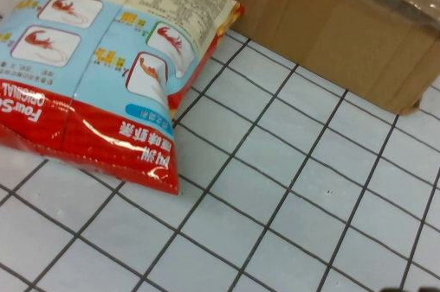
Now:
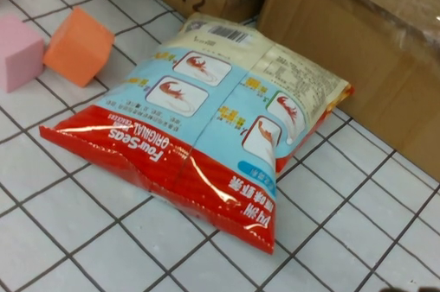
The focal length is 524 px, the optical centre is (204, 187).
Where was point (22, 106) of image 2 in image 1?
out of view
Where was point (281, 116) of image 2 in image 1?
[165, 48]
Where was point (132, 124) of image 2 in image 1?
[1, 86]
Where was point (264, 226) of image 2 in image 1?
[165, 168]
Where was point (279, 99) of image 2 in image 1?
[160, 31]
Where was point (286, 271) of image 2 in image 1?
[202, 208]
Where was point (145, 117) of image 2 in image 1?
[14, 76]
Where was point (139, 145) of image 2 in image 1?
[13, 107]
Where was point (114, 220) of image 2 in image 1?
[8, 193]
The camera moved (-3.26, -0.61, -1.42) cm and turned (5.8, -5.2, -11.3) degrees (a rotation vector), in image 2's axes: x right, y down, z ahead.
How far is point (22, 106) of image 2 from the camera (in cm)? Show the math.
In image 1: out of view, so can't triangulate
Depth ≈ 38.0 cm
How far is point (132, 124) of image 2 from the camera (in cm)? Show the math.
In image 1: (1, 86)
Lens distortion: small
Corrected for the turn = (1, 86) rotated by (-5.8, 5.2, 11.3) degrees = (74, 111)
Shift in x = 74 − 132 = -58 px
Pixels from centre = 74 − 204 = -130 px
Depth = (focal length × move right − pixels from centre × move ahead) / shift = (524 × (-3.26) − (-130) × (-1.42)) / (-58) = (-1708.24 − 184.6) / (-58) = -1892.84 / (-58) = 32.6 cm
